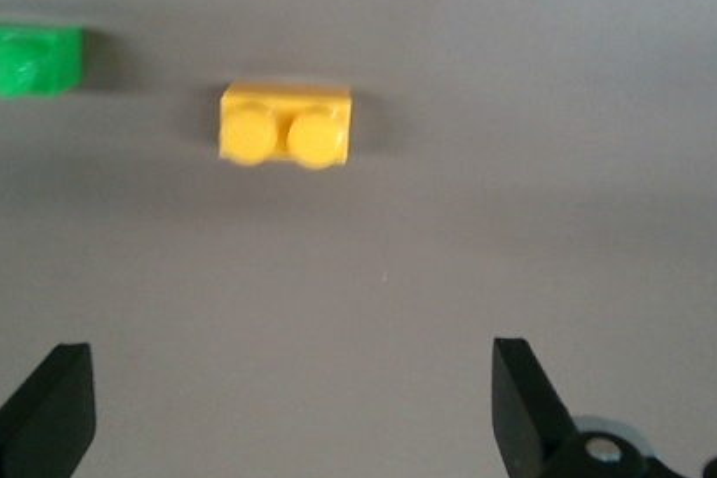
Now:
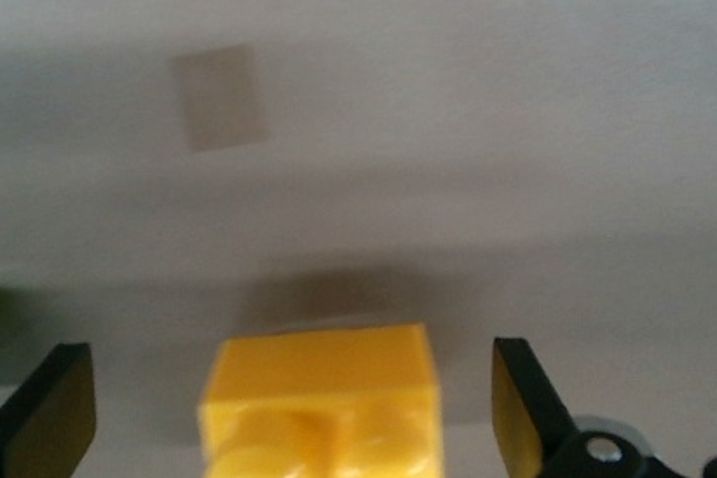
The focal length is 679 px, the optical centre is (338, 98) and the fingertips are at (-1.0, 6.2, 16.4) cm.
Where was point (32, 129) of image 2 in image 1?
out of view
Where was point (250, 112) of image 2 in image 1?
out of view
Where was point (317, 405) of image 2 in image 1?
[285, 104]
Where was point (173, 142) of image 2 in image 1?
out of view
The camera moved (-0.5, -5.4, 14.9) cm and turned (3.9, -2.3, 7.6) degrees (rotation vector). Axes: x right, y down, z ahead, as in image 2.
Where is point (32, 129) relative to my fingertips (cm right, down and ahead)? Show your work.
Match in image 1: out of view, so can't triangulate
Estimated depth ≈ 20.3 cm
Right of the camera = (x − centre x) × depth ÷ focal length = (32 − 338) × 20.3 ÷ 679 = -9.1 cm
Down from the camera = (y − centre y) × depth ÷ focal length = (129 − 98) × 20.3 ÷ 679 = 0.9 cm
Offset = (right, down, depth) − fingertips = (-9.1, 0.9, 20.3) − (-1.0, 6.2, 16.4) = (-8.1, -5.3, 3.9) cm
Would the fingertips close on that exact spot? no
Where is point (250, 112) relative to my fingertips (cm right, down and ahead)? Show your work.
Match in image 1: out of view, so can't triangulate
Estimated depth ≈ 20.3 cm
Right of the camera = (x − centre x) × depth ÷ focal length = (250 − 338) × 20.3 ÷ 679 = -2.6 cm
Down from the camera = (y − centre y) × depth ÷ focal length = (112 − 98) × 20.3 ÷ 679 = 0.4 cm
Offset = (right, down, depth) − fingertips = (-2.6, 0.4, 20.3) − (-1.0, 6.2, 16.4) = (-1.6, -5.8, 3.9) cm
Would the fingertips close on that exact spot? no
